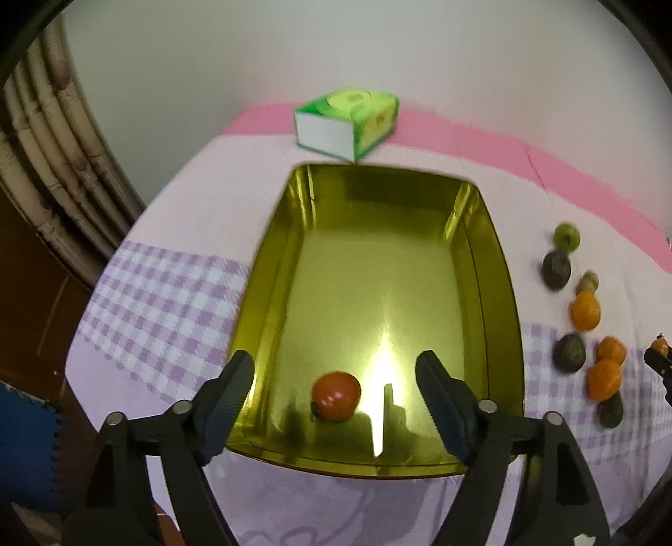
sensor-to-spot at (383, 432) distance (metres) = 0.151
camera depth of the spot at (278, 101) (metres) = 0.431
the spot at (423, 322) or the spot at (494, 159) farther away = spot at (494, 159)
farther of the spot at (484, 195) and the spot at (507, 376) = spot at (484, 195)
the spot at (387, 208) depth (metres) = 0.250
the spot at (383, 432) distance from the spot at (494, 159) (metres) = 0.404
